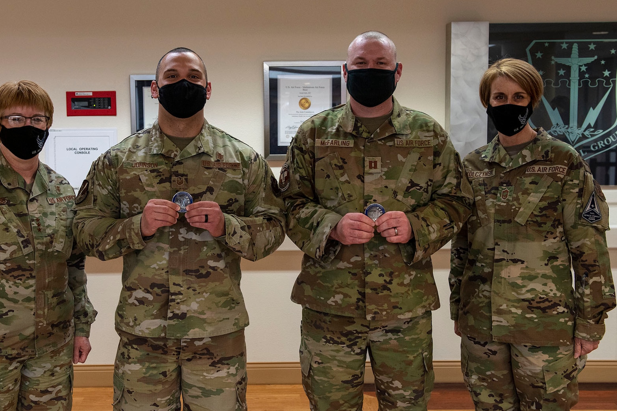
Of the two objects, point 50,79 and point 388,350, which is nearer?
point 388,350

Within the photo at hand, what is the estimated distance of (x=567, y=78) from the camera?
11.5ft

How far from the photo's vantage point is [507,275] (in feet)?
6.99

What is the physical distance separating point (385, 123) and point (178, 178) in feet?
2.75

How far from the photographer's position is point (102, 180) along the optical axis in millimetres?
1989

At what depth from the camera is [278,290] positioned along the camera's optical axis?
3.59 m

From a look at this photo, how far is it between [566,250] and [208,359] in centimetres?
147

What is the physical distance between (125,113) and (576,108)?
297 centimetres

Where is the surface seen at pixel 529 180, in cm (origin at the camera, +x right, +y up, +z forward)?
(88, 10, 213)

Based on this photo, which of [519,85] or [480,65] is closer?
[519,85]

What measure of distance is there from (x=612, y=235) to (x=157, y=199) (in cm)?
304

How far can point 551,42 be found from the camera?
3.47 metres

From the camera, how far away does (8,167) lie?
196 cm

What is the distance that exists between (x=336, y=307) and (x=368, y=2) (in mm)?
2225

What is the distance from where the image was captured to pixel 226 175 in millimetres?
1997

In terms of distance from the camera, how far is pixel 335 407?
6.75 feet

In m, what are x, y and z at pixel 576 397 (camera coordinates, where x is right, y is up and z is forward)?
(1.06, -0.76, 2.13)

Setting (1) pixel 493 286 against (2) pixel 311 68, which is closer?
(1) pixel 493 286

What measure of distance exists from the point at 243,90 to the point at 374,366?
208 centimetres

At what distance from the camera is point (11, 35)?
10.9ft

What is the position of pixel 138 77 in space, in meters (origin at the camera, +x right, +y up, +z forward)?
(-1.11, 0.84, 3.36)
